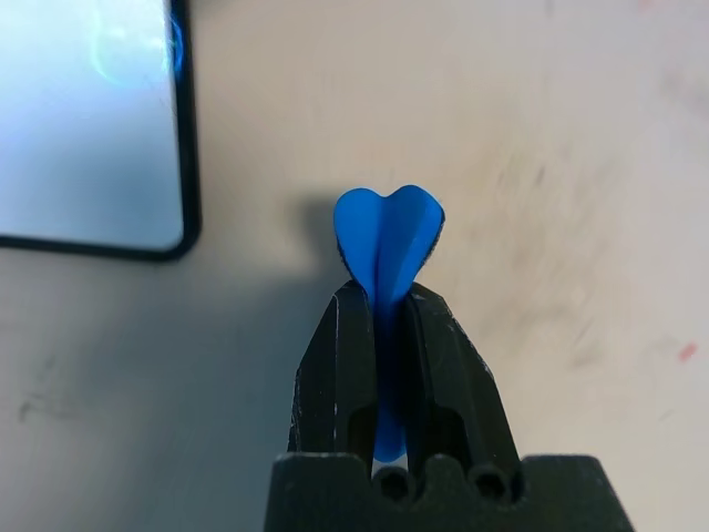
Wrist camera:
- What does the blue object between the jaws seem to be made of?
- plastic or rubber
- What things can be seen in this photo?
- black gripper, blue object, dark-edged screen or panel, pale surface
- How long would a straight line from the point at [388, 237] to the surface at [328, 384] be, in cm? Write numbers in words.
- four centimetres
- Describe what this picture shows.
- A black gripper holds a blue object with a heart-shaped end above a pale, smudged surface, with the corner of a shiny, dark-edged panel at the upper left.
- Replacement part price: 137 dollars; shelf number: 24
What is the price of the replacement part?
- 137 dollars
